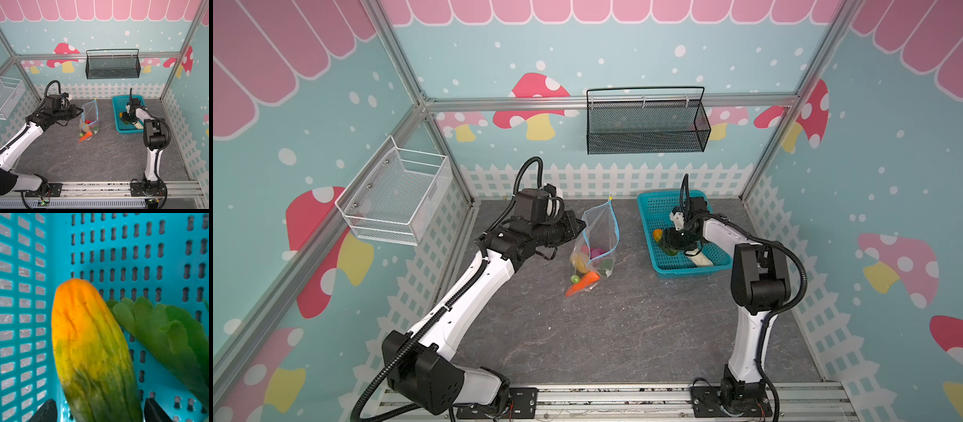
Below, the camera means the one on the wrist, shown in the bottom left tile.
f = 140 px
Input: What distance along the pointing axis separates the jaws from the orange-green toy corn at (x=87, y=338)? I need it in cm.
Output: 0.9 cm.
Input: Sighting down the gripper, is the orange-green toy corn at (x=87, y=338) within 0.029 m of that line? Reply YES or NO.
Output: NO.
